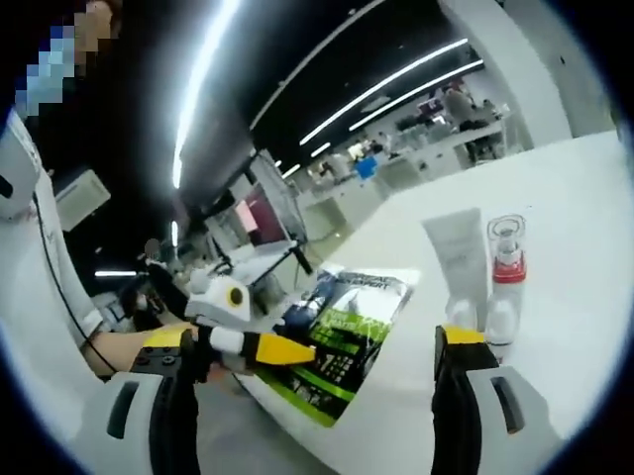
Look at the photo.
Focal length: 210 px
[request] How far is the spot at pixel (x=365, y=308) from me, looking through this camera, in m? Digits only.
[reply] 0.171
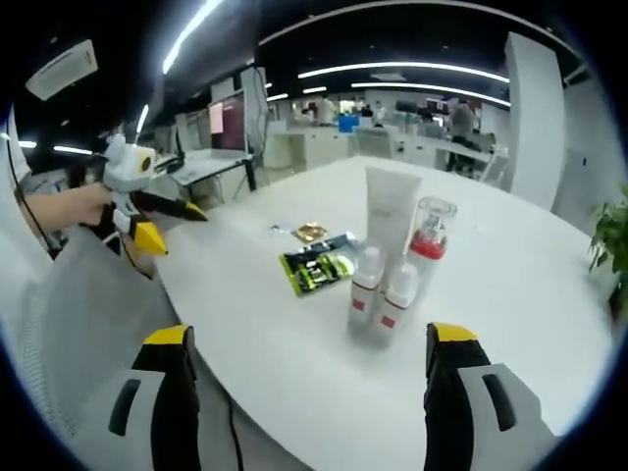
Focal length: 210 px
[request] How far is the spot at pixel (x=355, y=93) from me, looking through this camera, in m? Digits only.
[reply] 4.446
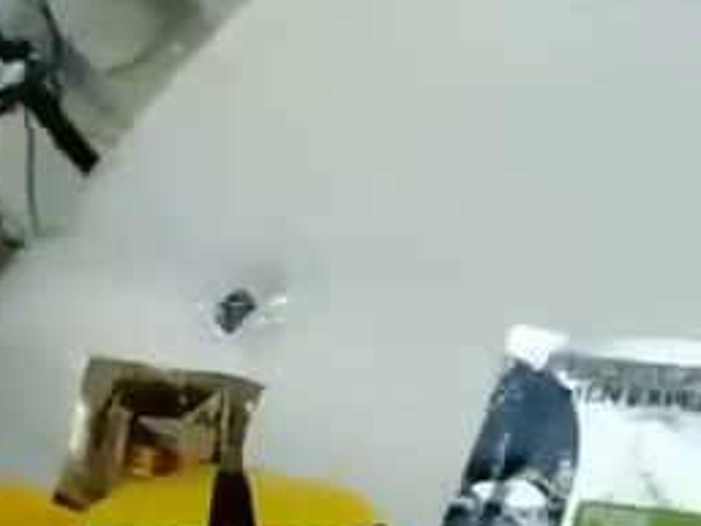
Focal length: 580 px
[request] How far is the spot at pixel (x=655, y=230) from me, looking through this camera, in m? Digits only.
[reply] 0.232
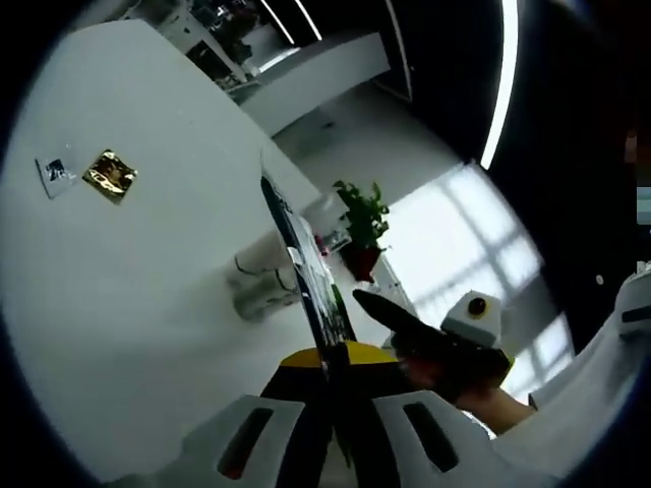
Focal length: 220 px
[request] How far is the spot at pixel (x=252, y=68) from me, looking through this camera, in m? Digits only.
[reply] 3.247
